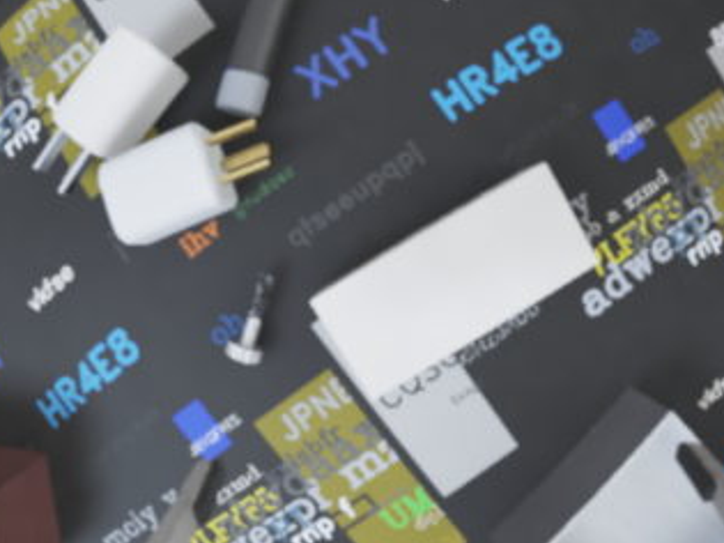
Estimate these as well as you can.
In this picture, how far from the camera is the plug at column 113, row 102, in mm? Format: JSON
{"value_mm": 154}

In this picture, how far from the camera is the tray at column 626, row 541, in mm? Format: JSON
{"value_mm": 192}

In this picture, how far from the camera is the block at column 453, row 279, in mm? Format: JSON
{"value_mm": 165}

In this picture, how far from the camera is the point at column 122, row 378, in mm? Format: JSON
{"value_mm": 190}

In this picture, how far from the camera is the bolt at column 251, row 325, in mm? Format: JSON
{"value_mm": 180}

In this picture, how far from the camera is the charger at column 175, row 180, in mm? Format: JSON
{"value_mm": 157}

